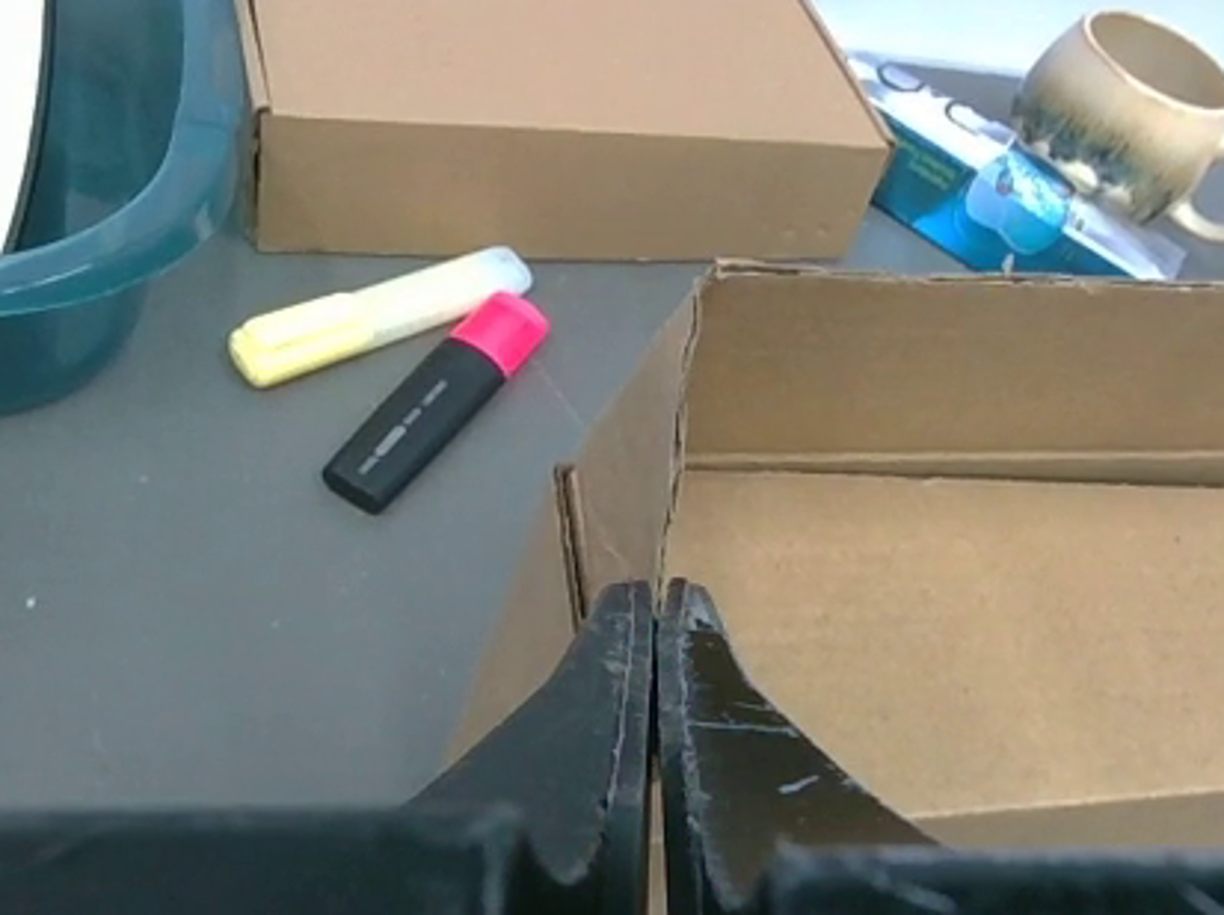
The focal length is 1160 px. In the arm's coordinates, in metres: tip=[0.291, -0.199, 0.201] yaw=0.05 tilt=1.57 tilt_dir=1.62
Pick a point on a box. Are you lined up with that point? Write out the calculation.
Box: at (537, 72)
Spot straight below the gripper: (656, 616)
Error right in the image ≈ -0.015 m
Error up in the image ≈ 0.326 m
Image right, in the arm's axes = (cos(yaw), sin(yaw)) = (cos(0.05), sin(0.05)) = (0.999, 0.050)
Image up, in the arm's axes = (-sin(yaw), cos(yaw)) = (-0.050, 0.999)
Move = error right × image right + error up × image up = -0.015 × (0.999, 0.050) + 0.326 × (-0.050, 0.999) = (-0.031, 0.325) m
New position = tip + move = (0.291, -0.199) + (-0.031, 0.325) = (0.260, 0.126) m
Distance to move = √((-0.031)² + 0.325²) = 0.326 m
Lined up (within 0.02 m)? 0.326 ≥ 0.02, so no
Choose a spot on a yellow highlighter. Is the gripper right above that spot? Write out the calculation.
Yellow highlighter: at (315, 333)
Spot straight below the gripper: (656, 616)
Error right in the image ≈ -0.075 m
Error up in the image ≈ 0.209 m
Image right, in the arm's axes = (cos(yaw), sin(yaw)) = (cos(0.05), sin(0.05)) = (0.999, 0.050)
Image up, in the arm's axes = (-sin(yaw), cos(yaw)) = (-0.050, 0.999)
Move = error right × image right + error up × image up = -0.075 × (0.999, 0.050) + 0.209 × (-0.050, 0.999) = (-0.085, 0.205) m
New position = tip + move = (0.291, -0.199) + (-0.085, 0.205) = (0.206, 0.006) m
Distance to move = √((-0.085)² + 0.205²) = 0.222 m
Lined up (within 0.02 m)? 0.222 ≥ 0.02, so no
